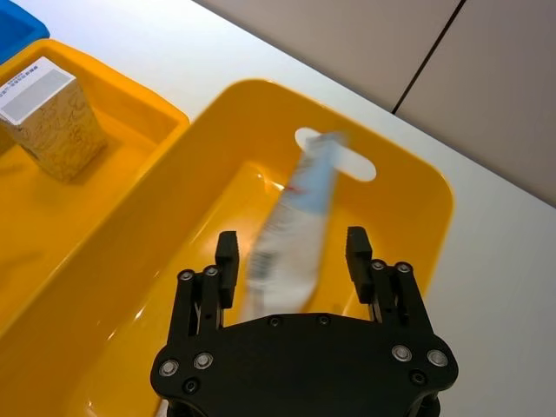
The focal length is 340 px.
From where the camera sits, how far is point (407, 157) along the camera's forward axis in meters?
0.260

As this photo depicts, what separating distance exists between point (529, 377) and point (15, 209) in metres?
0.509

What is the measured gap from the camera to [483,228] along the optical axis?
371 mm

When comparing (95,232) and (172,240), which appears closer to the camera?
(95,232)

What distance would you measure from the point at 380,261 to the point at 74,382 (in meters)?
0.262

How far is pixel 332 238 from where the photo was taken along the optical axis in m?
0.346

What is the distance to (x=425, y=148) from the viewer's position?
15.91 inches

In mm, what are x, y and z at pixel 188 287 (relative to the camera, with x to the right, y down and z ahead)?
(-39, 35, 146)

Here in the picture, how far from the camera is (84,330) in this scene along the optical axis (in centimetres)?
25.1

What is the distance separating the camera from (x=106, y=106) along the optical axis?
35.3cm

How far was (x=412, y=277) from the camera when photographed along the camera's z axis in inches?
5.85

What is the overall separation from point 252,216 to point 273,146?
0.073 meters

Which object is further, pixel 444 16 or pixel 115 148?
pixel 115 148

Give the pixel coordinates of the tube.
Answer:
[291,229]

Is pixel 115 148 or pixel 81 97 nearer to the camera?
pixel 81 97

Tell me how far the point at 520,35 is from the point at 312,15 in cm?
21.2

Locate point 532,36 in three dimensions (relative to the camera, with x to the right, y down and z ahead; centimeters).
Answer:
(20.9, -14.2, 28.1)

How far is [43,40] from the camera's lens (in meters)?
0.323
